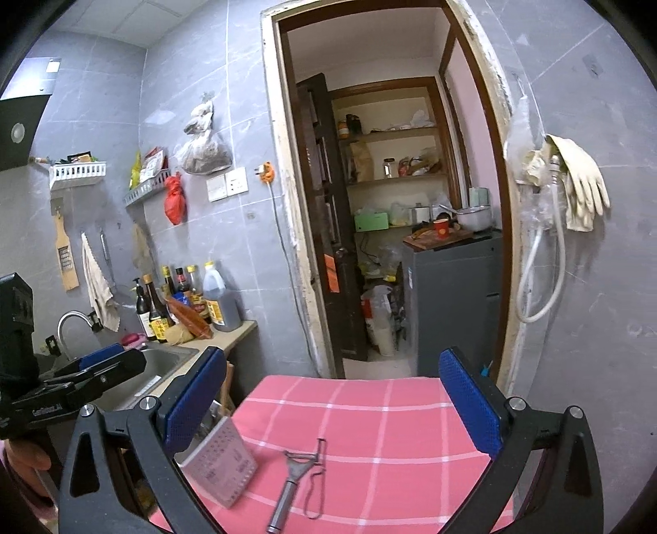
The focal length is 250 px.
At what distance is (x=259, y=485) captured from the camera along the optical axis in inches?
10.94

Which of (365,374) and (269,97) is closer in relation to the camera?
(269,97)

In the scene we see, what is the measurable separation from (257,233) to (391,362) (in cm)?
132.2

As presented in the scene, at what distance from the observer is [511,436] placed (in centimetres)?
4.7

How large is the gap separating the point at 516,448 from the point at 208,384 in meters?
0.108

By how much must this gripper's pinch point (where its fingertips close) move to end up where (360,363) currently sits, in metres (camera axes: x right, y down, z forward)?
(0.213, 0.573, 1.596)

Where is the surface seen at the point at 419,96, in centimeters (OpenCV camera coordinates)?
(71.7, -146.1, 157.2)

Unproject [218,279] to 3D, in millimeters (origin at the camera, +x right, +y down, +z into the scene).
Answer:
(-384, 7, 814)

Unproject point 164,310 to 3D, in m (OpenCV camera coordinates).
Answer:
(-0.627, 0.126, 0.802)

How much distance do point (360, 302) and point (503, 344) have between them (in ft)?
3.353

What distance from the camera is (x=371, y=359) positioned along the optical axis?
5.752 ft

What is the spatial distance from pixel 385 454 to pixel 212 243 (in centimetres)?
85.1

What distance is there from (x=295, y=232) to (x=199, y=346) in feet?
1.640

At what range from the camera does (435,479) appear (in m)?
0.238

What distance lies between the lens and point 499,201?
1035 mm

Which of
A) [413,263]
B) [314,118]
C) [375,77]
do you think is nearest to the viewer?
[413,263]

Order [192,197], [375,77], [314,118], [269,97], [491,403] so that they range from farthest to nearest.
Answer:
[375,77] > [314,118] > [192,197] > [269,97] > [491,403]

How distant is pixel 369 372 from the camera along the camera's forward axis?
1.625 m

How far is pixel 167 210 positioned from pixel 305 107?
1112 mm

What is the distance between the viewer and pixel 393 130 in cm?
166.5

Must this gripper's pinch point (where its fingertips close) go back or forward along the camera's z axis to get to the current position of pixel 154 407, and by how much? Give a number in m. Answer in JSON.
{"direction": "back", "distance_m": 0.068}

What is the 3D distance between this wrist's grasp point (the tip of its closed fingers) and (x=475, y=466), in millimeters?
316

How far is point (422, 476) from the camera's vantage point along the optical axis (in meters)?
0.250

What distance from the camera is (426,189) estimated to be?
5.981 feet

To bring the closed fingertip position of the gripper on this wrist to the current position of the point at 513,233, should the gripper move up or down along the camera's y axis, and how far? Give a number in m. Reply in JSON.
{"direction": "up", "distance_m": 0.172}

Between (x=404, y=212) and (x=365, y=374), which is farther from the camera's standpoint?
(x=404, y=212)
